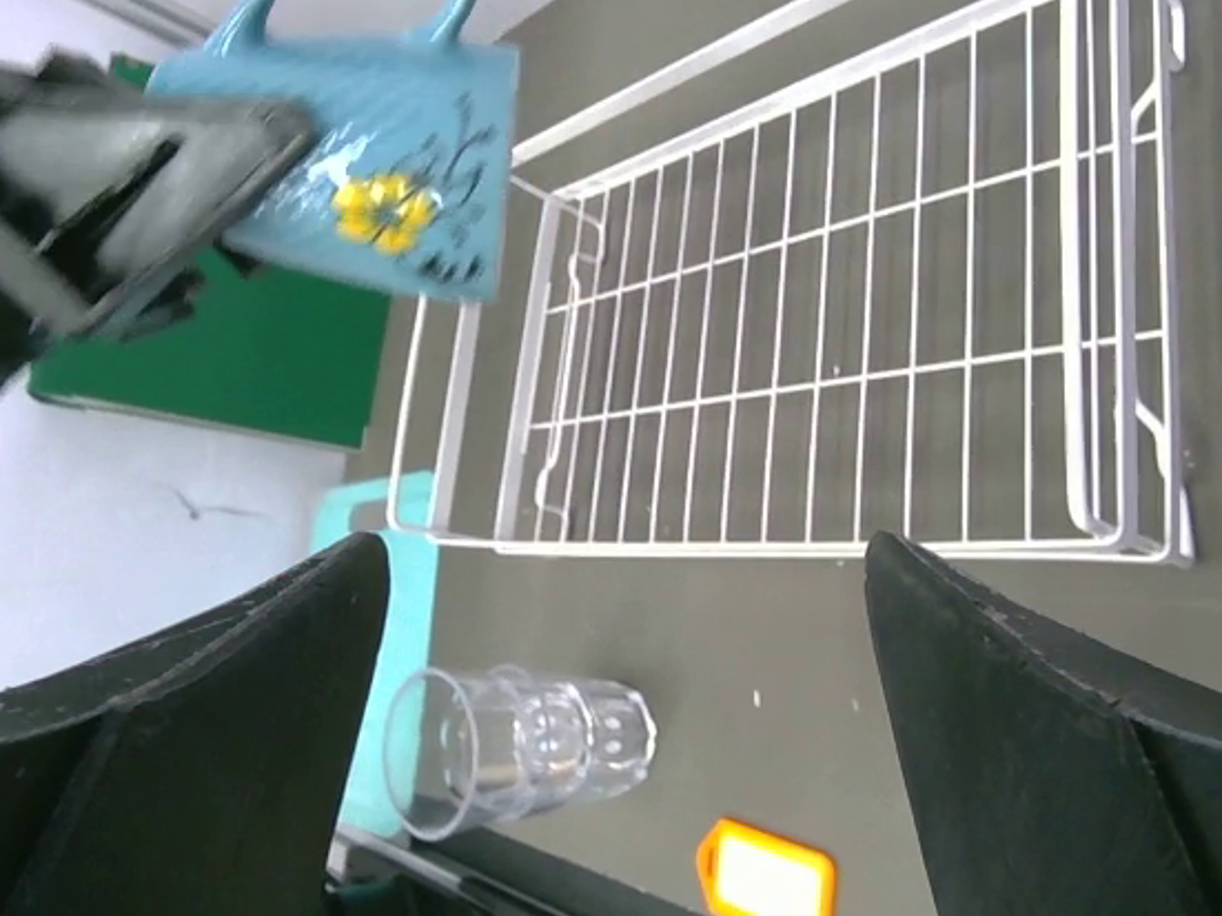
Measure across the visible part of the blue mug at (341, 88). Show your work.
Actual size ≈ 10.1 cm
Endpoints: (155, 73), (513, 102)
Size in pixels = √((513 - 155)² + (102 - 73)²) = 359 px
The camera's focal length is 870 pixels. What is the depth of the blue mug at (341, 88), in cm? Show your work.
Depth = focal length × actual size / size in pixels = 870 × 10.1 / 359 = 24.5 cm
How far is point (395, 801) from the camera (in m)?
0.460
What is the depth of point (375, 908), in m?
0.611
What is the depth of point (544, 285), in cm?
66.7
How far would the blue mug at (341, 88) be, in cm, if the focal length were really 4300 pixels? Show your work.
Depth = focal length × actual size / size in pixels = 4300 × 10.1 / 359 = 121.0 cm
